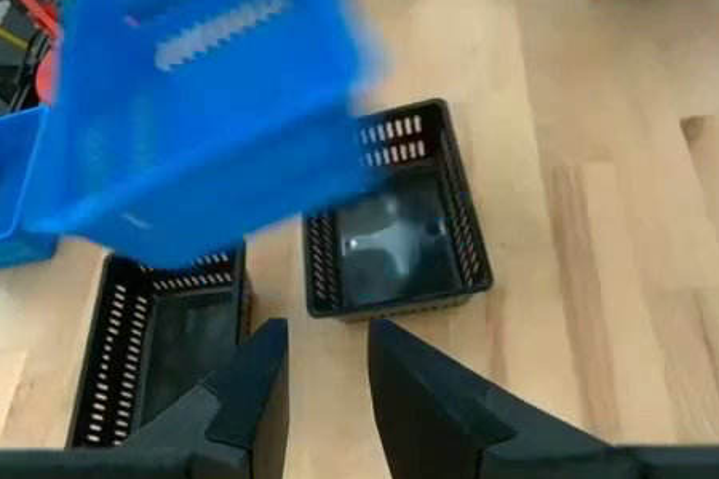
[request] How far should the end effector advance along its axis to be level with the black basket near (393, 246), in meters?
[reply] Approx. 0.267 m
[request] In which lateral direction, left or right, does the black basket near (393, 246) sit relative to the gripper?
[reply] Right
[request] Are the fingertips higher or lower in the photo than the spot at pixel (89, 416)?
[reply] Higher
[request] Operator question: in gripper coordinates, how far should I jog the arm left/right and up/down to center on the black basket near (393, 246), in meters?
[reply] 0.069 m right, then 0.072 m down
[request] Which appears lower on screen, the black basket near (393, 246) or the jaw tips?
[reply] The jaw tips
